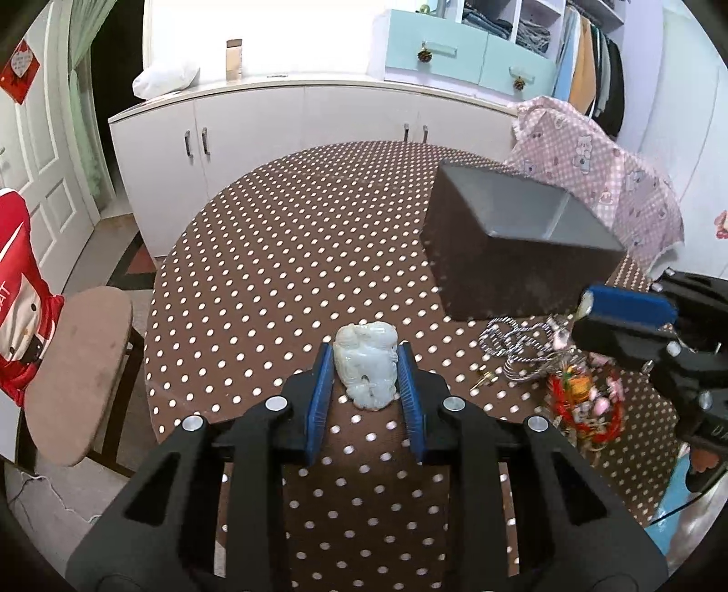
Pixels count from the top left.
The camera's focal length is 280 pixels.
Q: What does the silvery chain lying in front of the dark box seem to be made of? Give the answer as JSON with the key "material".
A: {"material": "metal"}
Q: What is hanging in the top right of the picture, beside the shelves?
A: Clothes
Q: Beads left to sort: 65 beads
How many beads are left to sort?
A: There are 65 beads left to sort.
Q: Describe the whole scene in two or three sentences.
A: A gripper with dark jaws holds a small, pale carved object over a table with a brown and white polka-dot cover. A dark open box and a pile of jewellery lie to the right, next to part of a second gripper. Behind the table are white cabinets, hanging clothes and a white door, with a seat and a red bag on the left.
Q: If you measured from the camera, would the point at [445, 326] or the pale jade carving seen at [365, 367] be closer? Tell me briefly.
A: The pale jade carving seen at [365, 367], I think.
